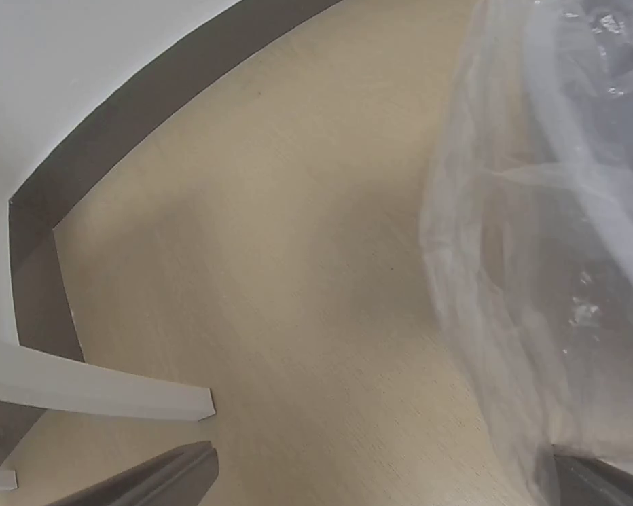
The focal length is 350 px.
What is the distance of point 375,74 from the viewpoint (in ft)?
1.510

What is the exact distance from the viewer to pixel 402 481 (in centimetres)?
24.3

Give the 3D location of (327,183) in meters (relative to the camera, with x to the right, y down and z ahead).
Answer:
(0.011, -0.079, 0.396)

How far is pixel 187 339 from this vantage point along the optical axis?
1.199 feet

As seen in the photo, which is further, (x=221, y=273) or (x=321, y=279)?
(x=221, y=273)

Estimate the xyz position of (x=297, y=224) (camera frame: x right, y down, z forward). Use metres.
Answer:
(-0.021, -0.031, 0.383)

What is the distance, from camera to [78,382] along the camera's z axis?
191mm

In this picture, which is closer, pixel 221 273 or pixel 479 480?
pixel 479 480

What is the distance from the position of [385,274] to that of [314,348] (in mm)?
97

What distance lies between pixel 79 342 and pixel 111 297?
76 millimetres

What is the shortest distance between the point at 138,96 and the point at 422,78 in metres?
0.426

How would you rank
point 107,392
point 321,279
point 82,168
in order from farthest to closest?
1. point 82,168
2. point 321,279
3. point 107,392

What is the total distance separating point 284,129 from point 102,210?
311 millimetres

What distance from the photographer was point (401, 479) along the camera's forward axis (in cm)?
24.4

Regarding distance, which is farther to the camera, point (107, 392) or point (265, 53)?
point (265, 53)

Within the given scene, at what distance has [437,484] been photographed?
233 mm

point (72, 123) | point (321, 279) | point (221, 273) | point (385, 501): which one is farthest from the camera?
point (72, 123)

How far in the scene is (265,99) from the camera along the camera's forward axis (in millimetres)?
503

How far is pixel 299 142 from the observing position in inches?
17.30

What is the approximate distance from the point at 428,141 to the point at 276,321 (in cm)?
26.0

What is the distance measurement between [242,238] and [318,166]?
0.122m

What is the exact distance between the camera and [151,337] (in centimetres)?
38.2

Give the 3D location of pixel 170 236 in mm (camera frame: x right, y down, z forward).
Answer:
(-187, -22, 438)
